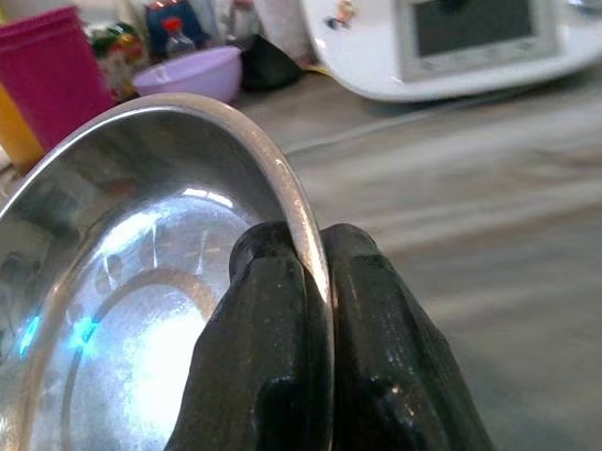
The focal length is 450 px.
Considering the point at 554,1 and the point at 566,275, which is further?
the point at 554,1

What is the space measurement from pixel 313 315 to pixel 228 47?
568 mm

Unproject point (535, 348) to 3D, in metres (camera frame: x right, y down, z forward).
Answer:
(0.091, 0.048, 0.177)

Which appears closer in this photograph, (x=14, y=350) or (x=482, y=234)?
(x=14, y=350)

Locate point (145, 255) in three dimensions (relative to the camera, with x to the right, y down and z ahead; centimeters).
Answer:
(-5.6, 1.1, 15.8)

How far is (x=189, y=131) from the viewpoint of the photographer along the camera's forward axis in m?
0.13

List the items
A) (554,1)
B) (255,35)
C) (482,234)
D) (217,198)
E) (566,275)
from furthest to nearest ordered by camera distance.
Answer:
(255,35) > (554,1) > (482,234) > (566,275) > (217,198)

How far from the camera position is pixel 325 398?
0.219ft

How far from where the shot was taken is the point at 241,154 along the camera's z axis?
112 millimetres

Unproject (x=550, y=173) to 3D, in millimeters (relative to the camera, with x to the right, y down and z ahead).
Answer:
(148, -31, 269)

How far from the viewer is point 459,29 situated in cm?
37.0

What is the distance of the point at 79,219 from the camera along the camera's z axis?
0.16 m

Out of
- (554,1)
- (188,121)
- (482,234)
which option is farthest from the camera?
(554,1)

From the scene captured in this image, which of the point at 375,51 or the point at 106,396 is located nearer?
the point at 106,396

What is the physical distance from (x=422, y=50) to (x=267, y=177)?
33.5 centimetres

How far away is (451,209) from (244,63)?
1.307 feet

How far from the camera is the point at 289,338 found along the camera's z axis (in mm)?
61

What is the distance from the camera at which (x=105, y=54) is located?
0.58 metres

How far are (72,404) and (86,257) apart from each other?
0.05 meters

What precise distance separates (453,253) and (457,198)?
5.2cm

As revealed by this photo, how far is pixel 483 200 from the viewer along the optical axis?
0.26 m

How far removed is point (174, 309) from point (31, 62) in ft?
1.27

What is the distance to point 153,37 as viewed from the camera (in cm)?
62.6
